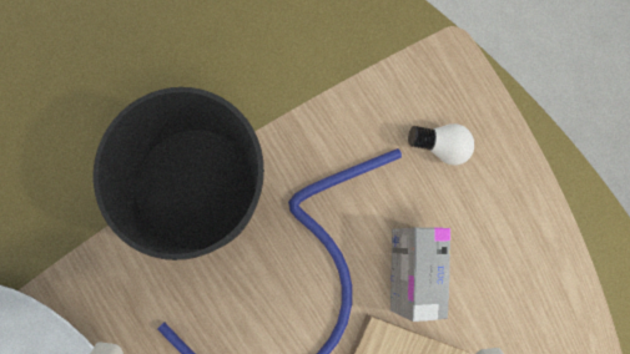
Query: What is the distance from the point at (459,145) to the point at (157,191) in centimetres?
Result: 18.4
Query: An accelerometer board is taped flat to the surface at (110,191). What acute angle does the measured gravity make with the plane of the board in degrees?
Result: 0
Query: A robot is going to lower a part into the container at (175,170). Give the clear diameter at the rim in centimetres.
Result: 7.1
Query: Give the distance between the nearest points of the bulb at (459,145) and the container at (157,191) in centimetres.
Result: 9.6
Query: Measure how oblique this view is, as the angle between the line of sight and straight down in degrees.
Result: 13
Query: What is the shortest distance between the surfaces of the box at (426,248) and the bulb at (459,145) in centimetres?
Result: 4.4
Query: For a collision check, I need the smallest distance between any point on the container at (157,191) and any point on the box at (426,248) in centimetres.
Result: 8.5
